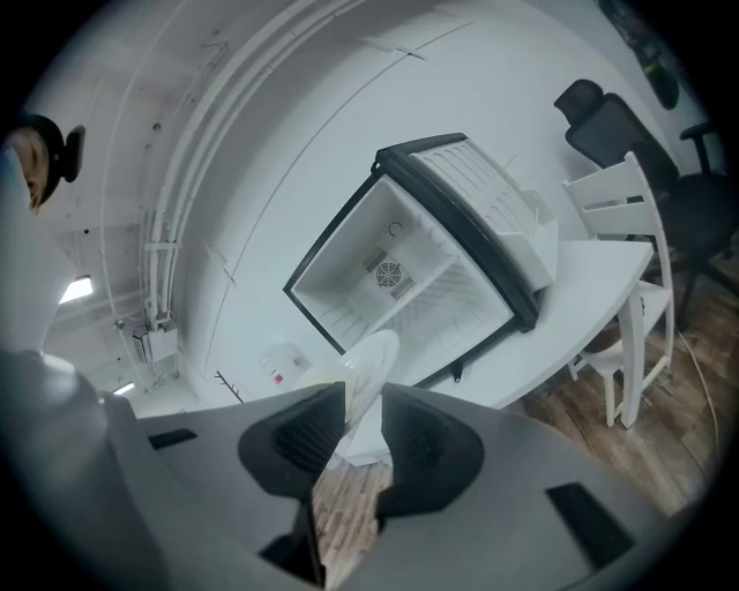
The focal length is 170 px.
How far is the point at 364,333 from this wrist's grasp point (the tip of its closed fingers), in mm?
458

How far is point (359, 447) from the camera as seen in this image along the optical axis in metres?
0.402

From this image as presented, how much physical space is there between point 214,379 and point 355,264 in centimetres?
324.9

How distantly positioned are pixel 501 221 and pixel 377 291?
422 mm

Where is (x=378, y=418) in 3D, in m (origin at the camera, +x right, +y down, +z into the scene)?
(0.039, 0.376, 0.472)

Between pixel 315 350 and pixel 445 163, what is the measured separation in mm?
1375

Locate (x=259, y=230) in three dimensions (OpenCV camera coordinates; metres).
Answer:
(-0.872, -0.546, 1.251)

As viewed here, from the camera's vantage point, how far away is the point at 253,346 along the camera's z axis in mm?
1573

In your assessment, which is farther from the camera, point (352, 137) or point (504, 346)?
point (352, 137)

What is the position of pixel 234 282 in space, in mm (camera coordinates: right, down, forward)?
(-1271, -141, 1463)

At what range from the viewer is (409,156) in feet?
0.899

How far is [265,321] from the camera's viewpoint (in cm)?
143.5

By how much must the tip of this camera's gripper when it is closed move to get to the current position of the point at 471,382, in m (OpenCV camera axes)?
(0.238, 0.134, 0.215)

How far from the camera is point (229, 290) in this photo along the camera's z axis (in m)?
1.516

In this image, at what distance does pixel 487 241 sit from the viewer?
0.262 m

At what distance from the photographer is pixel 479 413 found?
58mm

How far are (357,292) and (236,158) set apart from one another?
1.883m

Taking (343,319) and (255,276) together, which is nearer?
(343,319)

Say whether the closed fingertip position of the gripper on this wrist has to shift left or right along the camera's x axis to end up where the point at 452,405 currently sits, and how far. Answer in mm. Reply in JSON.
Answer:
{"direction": "right", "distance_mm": 47}

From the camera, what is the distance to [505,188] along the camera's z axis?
0.366m

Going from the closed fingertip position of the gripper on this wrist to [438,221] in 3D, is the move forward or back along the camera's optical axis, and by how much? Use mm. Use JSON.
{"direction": "forward", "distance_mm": 209}

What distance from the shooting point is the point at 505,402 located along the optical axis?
9.00 inches

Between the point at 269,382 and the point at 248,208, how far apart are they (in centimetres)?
173.6

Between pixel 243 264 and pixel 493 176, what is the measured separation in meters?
1.792

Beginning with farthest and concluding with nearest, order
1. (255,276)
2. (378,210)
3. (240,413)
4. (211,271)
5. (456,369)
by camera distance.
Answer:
(211,271), (255,276), (378,210), (456,369), (240,413)

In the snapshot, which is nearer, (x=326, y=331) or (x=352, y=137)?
(x=326, y=331)

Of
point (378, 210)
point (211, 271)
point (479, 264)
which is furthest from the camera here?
point (211, 271)
